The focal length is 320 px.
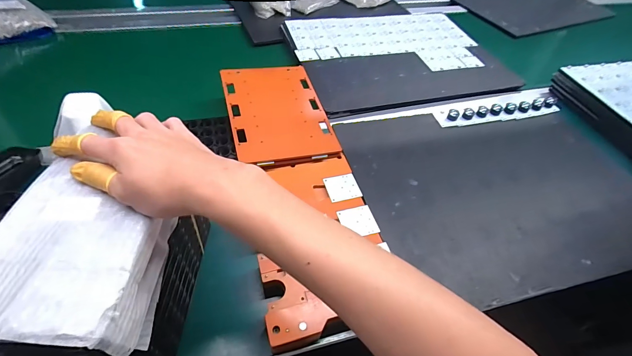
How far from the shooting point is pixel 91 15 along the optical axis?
771 millimetres

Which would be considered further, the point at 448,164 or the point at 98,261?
the point at 448,164

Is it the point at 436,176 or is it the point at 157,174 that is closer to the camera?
the point at 157,174

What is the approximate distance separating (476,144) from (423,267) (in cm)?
27.9

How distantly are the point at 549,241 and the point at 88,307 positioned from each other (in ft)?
1.84

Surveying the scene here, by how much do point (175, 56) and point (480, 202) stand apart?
807 millimetres

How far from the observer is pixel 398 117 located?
24.85 inches

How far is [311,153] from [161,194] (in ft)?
0.92

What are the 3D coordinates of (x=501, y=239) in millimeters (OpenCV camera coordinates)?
(264, 88, 457)

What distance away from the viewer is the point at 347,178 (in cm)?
47.5

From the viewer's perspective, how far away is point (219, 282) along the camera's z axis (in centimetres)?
45.0

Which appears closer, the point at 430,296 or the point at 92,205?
the point at 430,296

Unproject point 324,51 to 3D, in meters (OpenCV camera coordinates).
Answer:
(0.019, -0.292, 0.730)

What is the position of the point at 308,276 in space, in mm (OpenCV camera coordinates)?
(-5, 63, 203)

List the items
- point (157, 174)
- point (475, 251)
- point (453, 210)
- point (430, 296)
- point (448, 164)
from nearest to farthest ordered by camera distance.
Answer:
1. point (430, 296)
2. point (157, 174)
3. point (475, 251)
4. point (453, 210)
5. point (448, 164)

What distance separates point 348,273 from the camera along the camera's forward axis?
198 mm

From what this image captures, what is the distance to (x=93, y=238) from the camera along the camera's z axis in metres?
0.23

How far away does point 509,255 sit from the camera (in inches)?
17.57

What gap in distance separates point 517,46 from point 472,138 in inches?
40.88

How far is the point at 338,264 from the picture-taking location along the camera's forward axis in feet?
0.66

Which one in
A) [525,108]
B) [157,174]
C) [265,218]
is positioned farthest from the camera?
[525,108]

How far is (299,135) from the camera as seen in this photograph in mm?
501

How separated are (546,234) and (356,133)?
0.33 m
